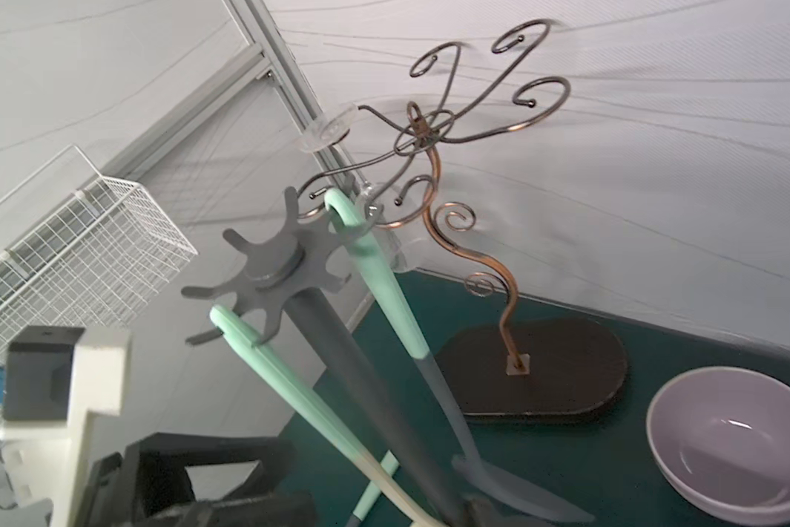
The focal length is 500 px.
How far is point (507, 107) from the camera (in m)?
0.50
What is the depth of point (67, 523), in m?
0.20
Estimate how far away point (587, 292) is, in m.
0.61
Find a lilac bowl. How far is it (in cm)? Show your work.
Pixel: (742, 444)
Opposite edges: (715, 516), (762, 374)
Size in pixels = sqrt((762 - 715)^2 + (516 - 374)^2) = 150 px
Actual size: about 12.5 cm
Distance = focal length * actual size / size in pixels = 500 * 12.5 / 150 = 41.7 cm
